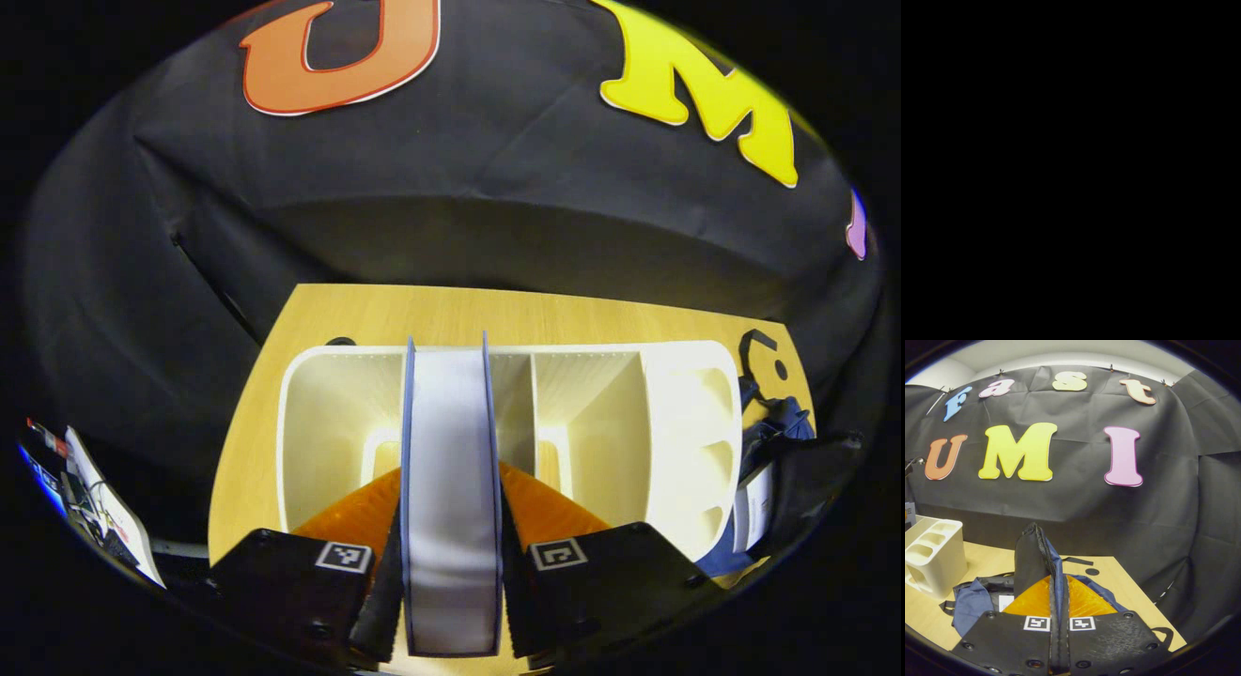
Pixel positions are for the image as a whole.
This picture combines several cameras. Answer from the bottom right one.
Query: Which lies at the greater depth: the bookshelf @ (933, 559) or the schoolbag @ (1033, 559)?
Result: the bookshelf
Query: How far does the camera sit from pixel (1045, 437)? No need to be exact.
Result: 59 cm
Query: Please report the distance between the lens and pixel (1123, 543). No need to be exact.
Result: 64 cm
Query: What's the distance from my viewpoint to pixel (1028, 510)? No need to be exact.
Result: 60 cm
